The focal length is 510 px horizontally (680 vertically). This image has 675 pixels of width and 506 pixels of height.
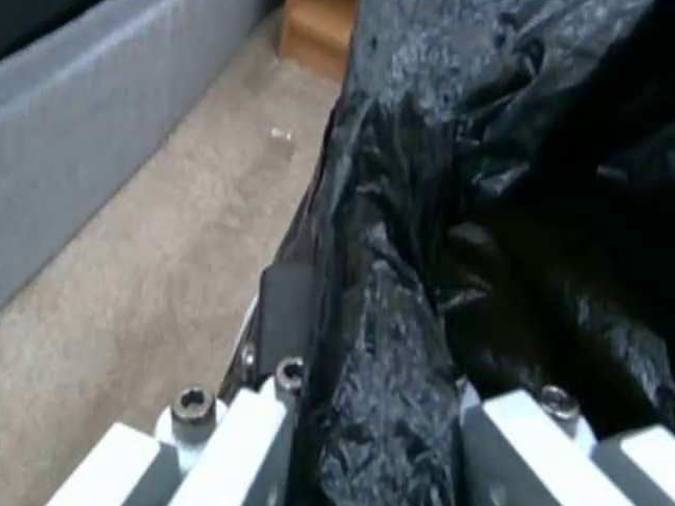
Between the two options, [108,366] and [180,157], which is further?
[180,157]

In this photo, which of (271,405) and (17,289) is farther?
(17,289)

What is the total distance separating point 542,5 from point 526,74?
1.5 cm

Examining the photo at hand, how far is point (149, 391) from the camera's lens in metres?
0.516

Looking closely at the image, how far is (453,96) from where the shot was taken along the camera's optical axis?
12.8 centimetres

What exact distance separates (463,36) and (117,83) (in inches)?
22.09

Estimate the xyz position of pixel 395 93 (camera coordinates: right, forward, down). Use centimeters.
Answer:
(1.4, 12.6, -2.9)

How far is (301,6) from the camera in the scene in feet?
3.234

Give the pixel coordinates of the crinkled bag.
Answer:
(573, 140)

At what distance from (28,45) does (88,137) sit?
0.102m

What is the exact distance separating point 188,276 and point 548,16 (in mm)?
544

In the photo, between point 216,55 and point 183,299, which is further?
point 216,55

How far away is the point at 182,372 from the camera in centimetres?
54.0

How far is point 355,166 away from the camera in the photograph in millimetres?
120

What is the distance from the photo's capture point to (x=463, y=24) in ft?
0.440

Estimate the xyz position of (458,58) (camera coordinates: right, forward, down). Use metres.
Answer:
(0.030, 0.131, -0.037)

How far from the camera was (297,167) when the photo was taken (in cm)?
80.2

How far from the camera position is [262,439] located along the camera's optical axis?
0.271 feet
